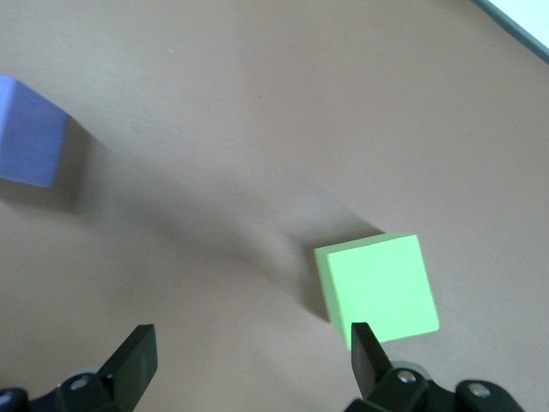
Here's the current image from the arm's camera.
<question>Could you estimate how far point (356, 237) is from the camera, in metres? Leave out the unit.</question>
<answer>0.265</answer>
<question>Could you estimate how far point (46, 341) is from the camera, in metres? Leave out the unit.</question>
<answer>0.249</answer>
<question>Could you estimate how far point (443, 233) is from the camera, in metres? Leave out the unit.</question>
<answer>0.268</answer>
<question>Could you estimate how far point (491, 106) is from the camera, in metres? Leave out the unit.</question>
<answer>0.278</answer>
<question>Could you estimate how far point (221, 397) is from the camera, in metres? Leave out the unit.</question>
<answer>0.251</answer>
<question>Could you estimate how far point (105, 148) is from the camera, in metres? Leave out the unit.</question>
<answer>0.263</answer>
